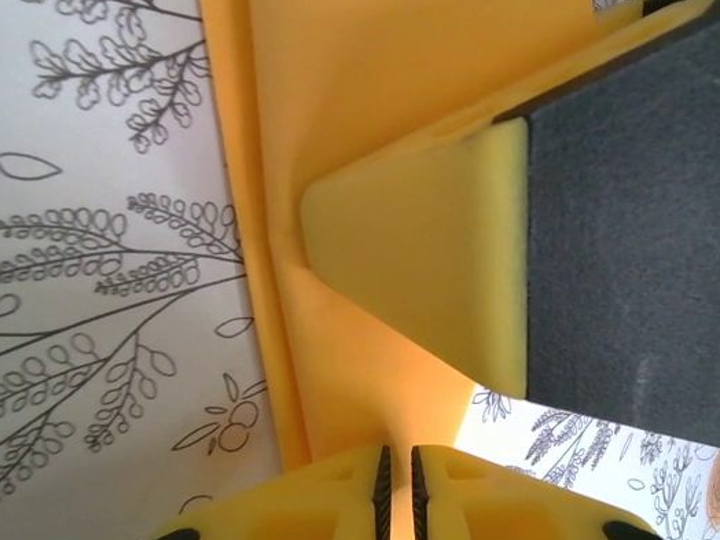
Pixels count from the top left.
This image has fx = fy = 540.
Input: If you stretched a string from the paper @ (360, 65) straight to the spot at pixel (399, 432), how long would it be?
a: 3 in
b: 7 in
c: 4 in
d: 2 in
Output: a
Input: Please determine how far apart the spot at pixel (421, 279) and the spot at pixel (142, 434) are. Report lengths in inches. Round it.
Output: 2 in
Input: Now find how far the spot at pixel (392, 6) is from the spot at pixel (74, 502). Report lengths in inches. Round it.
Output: 3 in
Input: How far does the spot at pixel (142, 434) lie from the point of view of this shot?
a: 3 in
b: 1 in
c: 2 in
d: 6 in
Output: a
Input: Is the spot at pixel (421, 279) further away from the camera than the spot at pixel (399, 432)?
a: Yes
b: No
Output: b
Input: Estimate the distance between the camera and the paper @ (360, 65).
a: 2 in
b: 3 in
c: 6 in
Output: b
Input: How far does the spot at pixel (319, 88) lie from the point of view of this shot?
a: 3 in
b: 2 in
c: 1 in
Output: a
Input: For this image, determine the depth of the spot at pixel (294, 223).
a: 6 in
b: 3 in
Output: b
